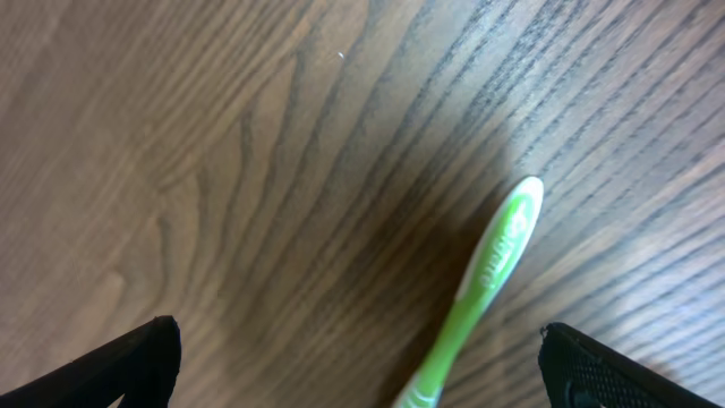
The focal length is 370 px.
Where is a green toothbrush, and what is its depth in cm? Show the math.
Location: (502, 244)
Edge pixels: (458, 289), (488, 305)
Apparent size = sqrt((488 - 458)**2 + (305 - 289)**2) = 34 px
Real size ~ 1.2 cm
Depth = focal length * real size / apparent size = 370 * 1.2 / 34 = 13.1 cm
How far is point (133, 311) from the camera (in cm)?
18.0
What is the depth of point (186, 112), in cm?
15.5
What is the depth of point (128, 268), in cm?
17.6
